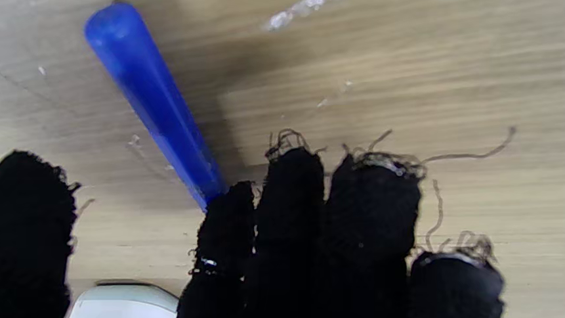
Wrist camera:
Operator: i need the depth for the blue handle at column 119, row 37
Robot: 0.082 m.
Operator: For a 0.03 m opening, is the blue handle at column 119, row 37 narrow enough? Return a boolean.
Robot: True
